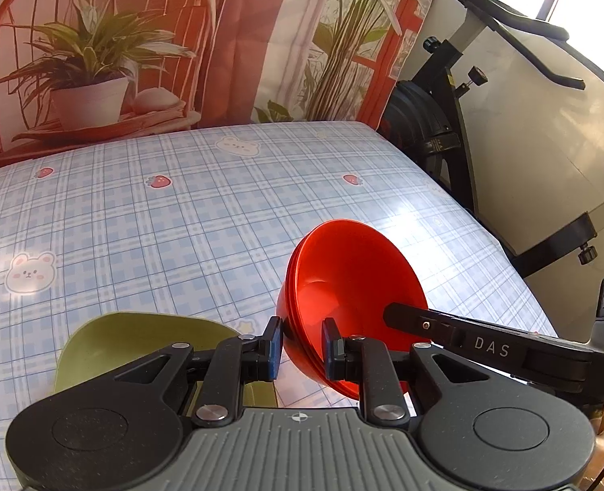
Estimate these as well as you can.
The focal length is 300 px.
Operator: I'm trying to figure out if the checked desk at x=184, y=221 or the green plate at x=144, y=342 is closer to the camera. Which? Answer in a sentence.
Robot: Of the two, the checked desk at x=184, y=221 and the green plate at x=144, y=342, the one nearest the camera is the green plate.
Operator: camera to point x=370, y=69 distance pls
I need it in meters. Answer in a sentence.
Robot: From the lens, point x=370, y=69 is about 0.612 meters away.
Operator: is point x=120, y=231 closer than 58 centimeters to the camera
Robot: yep
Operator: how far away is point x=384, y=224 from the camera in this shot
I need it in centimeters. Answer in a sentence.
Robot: The distance from the camera to point x=384, y=224 is 38.5 centimeters.
